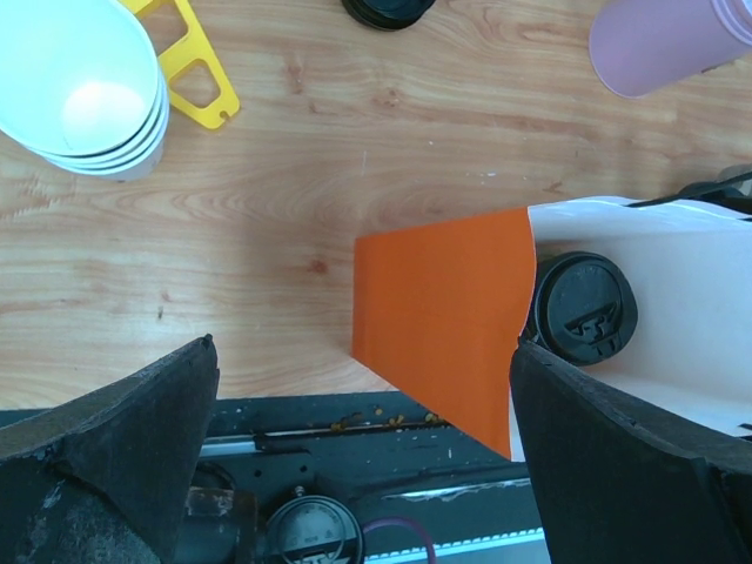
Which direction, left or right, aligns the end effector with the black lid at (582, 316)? Easy: right.
